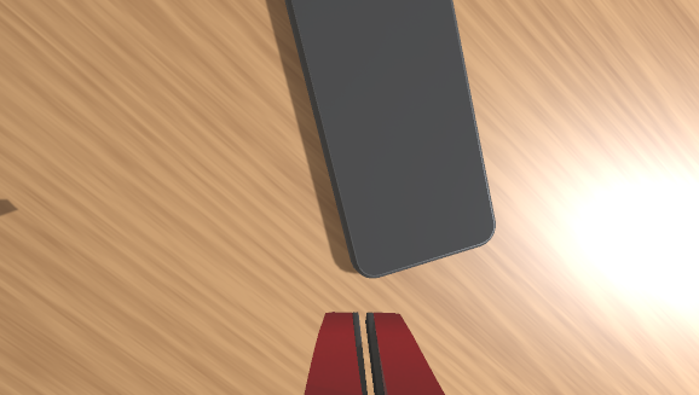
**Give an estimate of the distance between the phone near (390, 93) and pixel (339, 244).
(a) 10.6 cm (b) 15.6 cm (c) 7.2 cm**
(c)

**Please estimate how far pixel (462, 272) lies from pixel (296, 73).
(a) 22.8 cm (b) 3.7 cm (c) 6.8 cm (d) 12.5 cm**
(d)

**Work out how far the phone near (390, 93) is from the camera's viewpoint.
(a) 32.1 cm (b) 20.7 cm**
(b)

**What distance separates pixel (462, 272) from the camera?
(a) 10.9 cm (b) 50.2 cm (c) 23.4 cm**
(c)

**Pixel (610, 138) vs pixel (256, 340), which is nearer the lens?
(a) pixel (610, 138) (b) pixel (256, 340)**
(b)

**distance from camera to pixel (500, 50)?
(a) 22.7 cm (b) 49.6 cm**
(a)

